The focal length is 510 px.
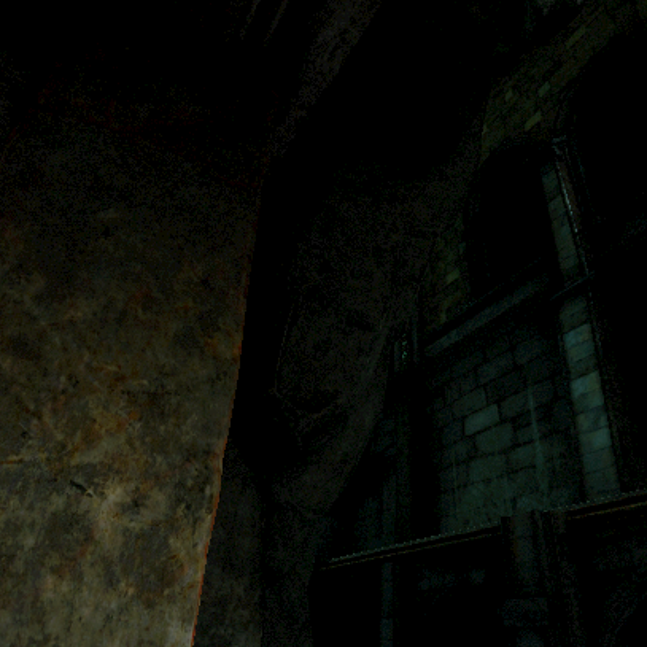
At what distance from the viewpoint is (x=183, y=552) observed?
0.85 meters

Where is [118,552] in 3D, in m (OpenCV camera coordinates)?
(-0.35, 0.39, 0.78)

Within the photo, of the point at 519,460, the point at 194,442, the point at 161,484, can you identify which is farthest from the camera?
the point at 519,460

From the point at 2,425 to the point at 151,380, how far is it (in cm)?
28

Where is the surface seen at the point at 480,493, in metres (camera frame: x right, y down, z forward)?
(3.57, 3.97, 11.81)

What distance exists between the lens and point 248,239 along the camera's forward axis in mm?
1335

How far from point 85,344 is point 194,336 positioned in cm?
23

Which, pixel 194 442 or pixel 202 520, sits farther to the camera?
pixel 194 442

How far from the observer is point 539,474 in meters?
10.8

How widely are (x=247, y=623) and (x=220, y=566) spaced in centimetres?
29

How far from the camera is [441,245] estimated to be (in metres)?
17.4

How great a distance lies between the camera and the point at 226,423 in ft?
3.38

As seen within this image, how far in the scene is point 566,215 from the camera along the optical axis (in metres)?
12.8

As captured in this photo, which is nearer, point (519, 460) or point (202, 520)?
point (202, 520)

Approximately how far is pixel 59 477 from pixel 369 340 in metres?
2.29

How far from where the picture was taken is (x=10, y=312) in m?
0.89

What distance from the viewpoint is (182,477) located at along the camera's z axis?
91cm

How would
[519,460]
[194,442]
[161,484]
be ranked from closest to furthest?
[161,484], [194,442], [519,460]

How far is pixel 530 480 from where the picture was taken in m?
10.9

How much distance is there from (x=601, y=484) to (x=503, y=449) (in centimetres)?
316

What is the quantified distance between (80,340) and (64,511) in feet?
1.08

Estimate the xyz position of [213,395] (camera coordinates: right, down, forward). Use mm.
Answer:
(-234, 154, 1045)
